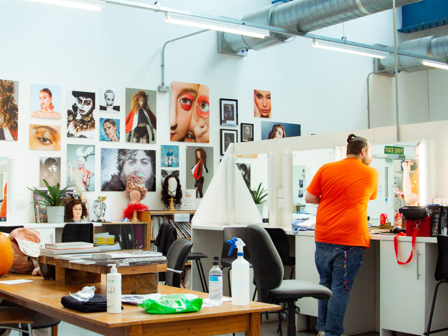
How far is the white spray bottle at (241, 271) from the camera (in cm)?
320.7
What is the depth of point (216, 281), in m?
3.117
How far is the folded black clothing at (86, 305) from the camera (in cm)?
293.4
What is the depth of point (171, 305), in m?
2.889
